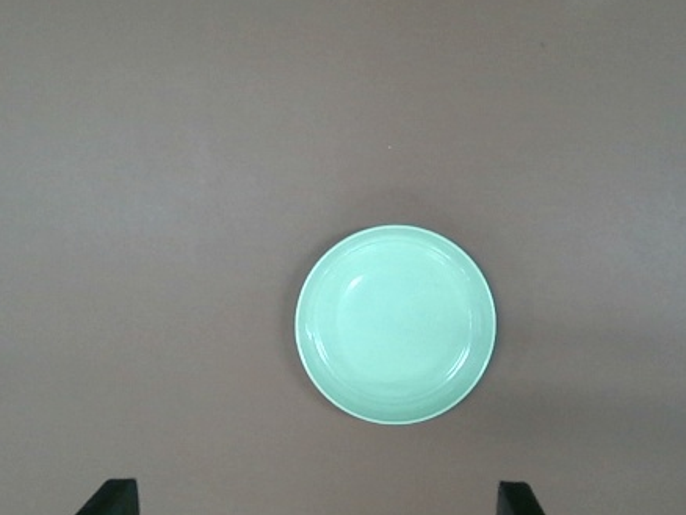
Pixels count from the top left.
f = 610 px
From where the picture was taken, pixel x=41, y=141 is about 24.8 inches away.
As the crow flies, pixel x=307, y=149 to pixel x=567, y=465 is 16.9 inches.
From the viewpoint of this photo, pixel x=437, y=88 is 24.7 inches away.
